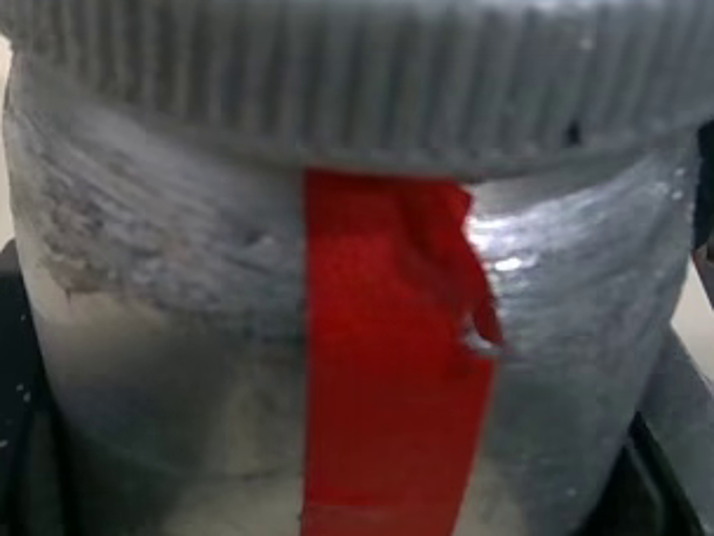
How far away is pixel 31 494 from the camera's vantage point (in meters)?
0.061

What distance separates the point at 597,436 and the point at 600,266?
0.040 feet

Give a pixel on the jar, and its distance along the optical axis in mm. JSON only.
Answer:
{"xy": [292, 445], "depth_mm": 58}

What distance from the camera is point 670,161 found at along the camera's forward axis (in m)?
0.060

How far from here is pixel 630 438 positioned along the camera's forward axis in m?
0.069

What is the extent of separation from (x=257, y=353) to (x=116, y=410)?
0.037ft

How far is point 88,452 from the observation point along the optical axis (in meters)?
0.064

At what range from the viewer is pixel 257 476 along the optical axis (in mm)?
59

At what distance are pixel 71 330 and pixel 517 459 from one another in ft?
0.096

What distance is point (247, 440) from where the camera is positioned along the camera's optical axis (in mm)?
58

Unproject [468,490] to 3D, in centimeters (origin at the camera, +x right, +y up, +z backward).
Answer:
(0.7, -1.4, -6.1)

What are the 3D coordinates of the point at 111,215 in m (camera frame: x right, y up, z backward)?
(-0.015, 0.003, -0.054)

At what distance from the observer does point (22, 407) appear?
63 millimetres

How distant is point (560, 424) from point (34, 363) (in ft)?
0.119

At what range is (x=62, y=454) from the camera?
2.65 inches
